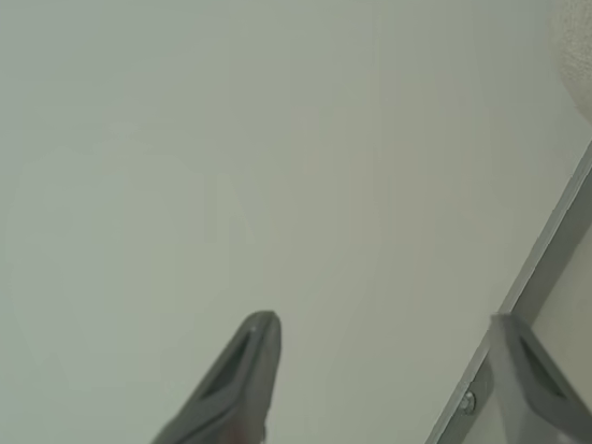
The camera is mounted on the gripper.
(1) What's the distance to the surface at column 255, row 12 from the camera position? (in inches) Round it.
Solution: 23 in
(2) The surface at column 34, row 124 — depth? (in inches) Round it.
Solution: 24 in
(3) Estimate the distance from the camera to the surface at column 182, row 28. (in inches) Round it.
Solution: 23 in
(4) What depth does the camera see the surface at column 537, row 108 at? (in inches) Round it.
Solution: 25 in
(5) Tell me how far it is between the surface at column 517, row 220 and the surface at column 403, row 58. (in inches) Round it.
Solution: 10 in
(6) What's the distance from my viewpoint to the surface at column 517, row 220? (in inches) Round it.
Solution: 27 in
(7) Depth to the surface at column 257, row 295, please. (in inches) Round it.
Solution: 28 in
